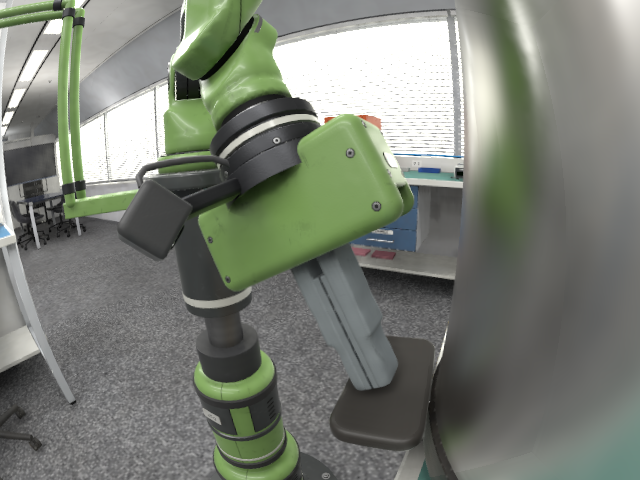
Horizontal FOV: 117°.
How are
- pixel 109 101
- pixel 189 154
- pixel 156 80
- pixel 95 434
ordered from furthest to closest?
1. pixel 109 101
2. pixel 156 80
3. pixel 95 434
4. pixel 189 154

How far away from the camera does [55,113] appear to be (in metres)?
4.823

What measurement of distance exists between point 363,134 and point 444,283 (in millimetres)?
2263

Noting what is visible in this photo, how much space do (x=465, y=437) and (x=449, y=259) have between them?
2.189m

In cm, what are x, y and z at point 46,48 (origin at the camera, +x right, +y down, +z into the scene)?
(-314.6, -220.3, 213.0)

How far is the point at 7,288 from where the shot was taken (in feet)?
3.754

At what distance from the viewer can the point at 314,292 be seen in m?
0.160

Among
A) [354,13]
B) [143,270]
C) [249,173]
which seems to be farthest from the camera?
[143,270]

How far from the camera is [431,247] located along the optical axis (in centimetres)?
229.5

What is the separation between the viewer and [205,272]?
0.413 metres

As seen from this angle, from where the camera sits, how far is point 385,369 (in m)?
0.154

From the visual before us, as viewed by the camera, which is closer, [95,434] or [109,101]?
[95,434]

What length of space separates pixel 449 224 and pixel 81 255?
13.048 ft

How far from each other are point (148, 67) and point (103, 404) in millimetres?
3869

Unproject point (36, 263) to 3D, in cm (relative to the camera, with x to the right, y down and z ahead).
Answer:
(-354.4, 29.4, 278.1)

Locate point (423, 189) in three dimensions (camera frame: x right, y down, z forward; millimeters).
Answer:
(601, -293, 1739)

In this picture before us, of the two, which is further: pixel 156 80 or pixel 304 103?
pixel 156 80

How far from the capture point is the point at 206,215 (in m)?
0.169

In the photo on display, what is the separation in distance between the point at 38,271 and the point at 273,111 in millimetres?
3988

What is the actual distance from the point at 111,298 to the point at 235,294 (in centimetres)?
220.4

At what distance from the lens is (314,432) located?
99.8 centimetres

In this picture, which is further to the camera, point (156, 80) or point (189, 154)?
point (156, 80)

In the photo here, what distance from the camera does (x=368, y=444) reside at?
13.0 cm
